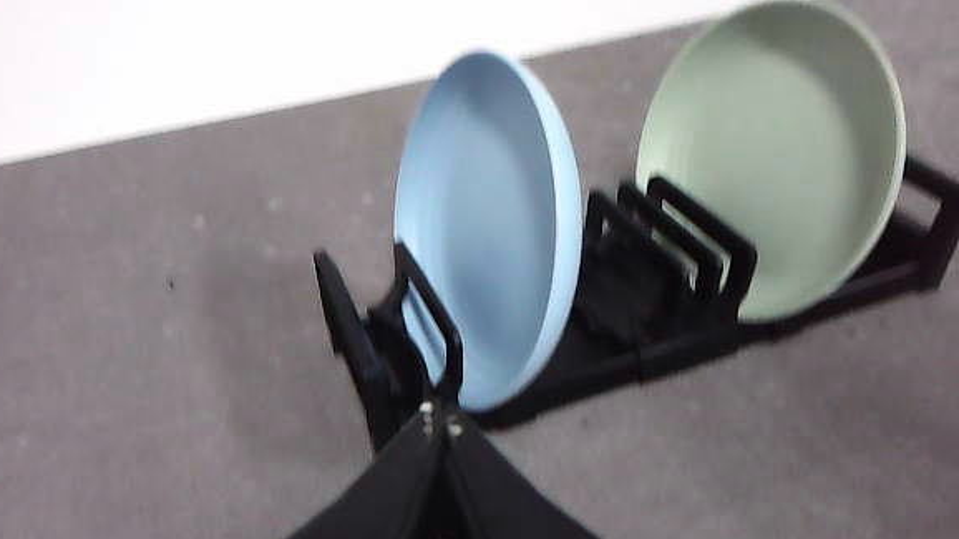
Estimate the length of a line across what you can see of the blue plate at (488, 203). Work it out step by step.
Real size ~ 19.0 cm
Edges: (488, 52), (488, 407)
Size in pixels = 407 - 52 = 355 px
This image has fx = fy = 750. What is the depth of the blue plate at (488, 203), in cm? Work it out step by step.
Distance from the camera = focal length * real size / size in pixels = 750 * 19.0 / 355 = 40.1 cm
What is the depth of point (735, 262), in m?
0.441
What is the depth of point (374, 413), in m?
0.395
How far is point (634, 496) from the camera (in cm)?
39.8
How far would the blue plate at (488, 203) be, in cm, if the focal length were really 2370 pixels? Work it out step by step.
Distance from the camera = focal length * real size / size in pixels = 2370 * 19.0 / 355 = 126.8 cm
